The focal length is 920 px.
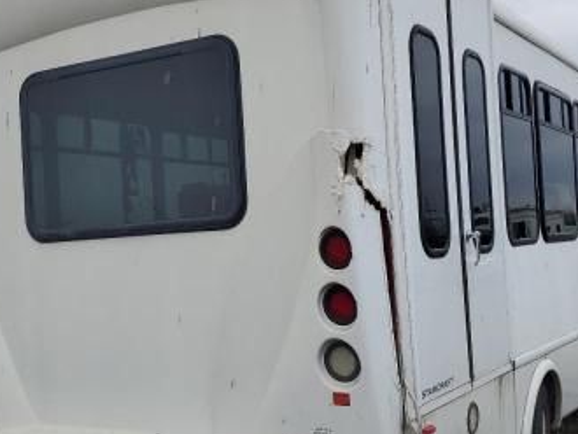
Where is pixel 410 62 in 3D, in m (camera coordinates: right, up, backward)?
(0.47, 0.60, -3.60)

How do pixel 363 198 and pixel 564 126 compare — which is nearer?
pixel 363 198

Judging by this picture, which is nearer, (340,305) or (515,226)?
(340,305)

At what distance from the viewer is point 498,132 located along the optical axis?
14.8 feet

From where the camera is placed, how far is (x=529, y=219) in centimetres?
495

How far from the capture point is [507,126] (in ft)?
15.4

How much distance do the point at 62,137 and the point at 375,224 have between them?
160 centimetres

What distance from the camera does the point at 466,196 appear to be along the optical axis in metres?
4.02

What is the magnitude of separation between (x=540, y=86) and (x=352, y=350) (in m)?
2.81

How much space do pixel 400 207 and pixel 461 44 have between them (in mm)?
1129

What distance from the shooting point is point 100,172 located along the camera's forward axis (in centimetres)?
393

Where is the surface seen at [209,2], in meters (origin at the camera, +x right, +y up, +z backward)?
(-0.31, 0.84, -3.61)

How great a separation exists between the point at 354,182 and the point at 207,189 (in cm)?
67

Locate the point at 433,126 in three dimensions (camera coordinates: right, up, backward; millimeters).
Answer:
(588, 367, -3756)

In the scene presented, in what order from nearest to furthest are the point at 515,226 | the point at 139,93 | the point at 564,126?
1. the point at 139,93
2. the point at 515,226
3. the point at 564,126

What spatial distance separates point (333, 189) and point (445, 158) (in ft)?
2.62

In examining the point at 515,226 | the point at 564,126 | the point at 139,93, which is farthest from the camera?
the point at 564,126

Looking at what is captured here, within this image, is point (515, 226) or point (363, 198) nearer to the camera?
point (363, 198)

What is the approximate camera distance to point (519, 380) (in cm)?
452

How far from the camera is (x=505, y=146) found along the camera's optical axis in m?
4.64

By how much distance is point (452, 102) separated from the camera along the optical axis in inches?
157

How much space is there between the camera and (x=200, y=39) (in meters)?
3.62

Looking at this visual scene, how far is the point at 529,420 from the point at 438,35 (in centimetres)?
198
